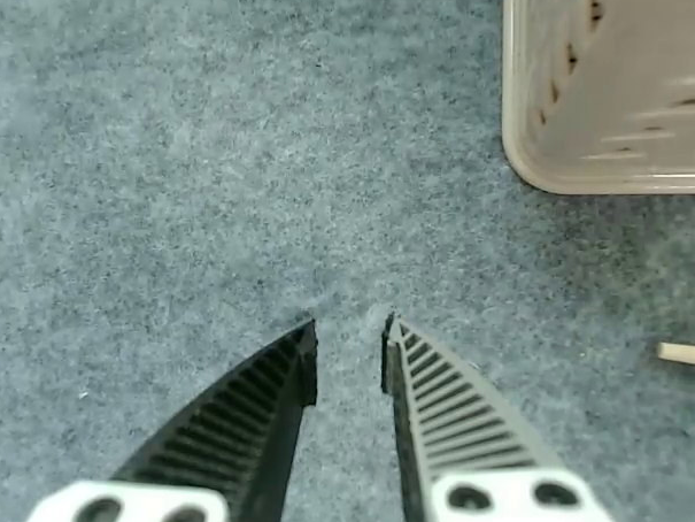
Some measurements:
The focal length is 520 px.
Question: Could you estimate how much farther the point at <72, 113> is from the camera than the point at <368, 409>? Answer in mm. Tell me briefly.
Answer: Roughly 26 millimeters.

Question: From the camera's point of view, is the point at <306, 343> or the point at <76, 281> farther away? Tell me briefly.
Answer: The point at <76, 281>, by depth.

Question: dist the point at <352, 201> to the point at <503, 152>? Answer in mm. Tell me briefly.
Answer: Looks like 47 millimeters.

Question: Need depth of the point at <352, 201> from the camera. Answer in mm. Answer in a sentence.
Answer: The point at <352, 201> sits about 160 millimeters away.

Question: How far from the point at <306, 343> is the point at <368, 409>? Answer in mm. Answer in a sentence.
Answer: It comes to 39 millimeters.

